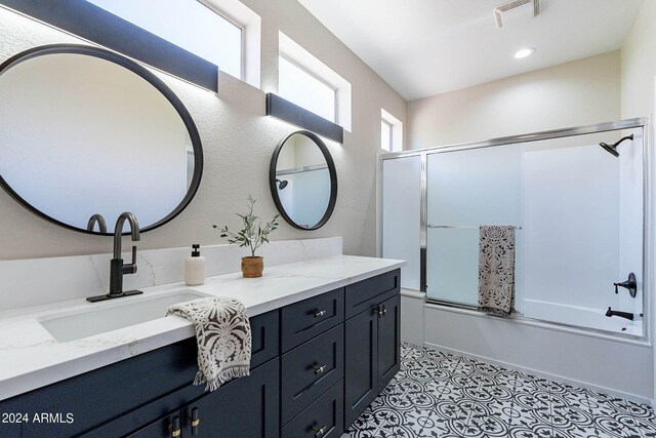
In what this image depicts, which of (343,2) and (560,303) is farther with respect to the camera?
(560,303)

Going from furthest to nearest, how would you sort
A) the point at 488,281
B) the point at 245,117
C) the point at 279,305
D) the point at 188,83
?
the point at 488,281 → the point at 245,117 → the point at 188,83 → the point at 279,305

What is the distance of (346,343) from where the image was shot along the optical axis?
153cm

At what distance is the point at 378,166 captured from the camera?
3.14m

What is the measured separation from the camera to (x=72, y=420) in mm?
633

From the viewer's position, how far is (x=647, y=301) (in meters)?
1.96

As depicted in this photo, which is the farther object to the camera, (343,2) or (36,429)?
(343,2)

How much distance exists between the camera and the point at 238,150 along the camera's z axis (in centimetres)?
170

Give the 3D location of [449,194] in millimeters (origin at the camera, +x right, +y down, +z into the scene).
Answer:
(1148, -232, 2840)

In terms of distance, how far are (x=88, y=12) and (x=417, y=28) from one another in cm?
217

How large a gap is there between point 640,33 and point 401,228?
2288mm

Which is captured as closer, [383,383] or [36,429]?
[36,429]

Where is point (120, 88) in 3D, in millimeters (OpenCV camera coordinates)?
(-843, -529, 1221)

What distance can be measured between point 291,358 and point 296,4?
7.32ft

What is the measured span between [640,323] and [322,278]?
2212mm

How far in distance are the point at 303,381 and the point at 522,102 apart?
11.2 feet

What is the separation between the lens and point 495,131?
331 cm

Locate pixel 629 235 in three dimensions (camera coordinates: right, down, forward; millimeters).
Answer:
(2316, 126, 2307)

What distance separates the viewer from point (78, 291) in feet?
3.54

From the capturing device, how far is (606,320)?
260cm

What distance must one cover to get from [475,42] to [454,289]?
217 cm

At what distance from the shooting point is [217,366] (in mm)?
836

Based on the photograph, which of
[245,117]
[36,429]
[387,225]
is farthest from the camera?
[387,225]
